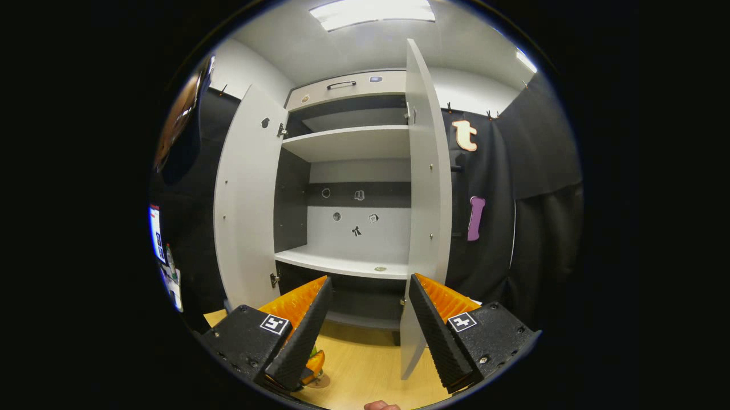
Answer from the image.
(1) What is the depth value of pixel (x=400, y=314)?
Solution: I'd say 52.7 cm.
(2) distance from camera to pixel (x=260, y=230)?
Solution: Depth: 52.8 cm.
(3) i need the depth for pixel (x=350, y=244)
Solution: Approximately 75.4 cm.
(4) Please verify whether the lens is less than 30 cm from pixel (x=279, y=263). Reply YES or NO.
Solution: NO
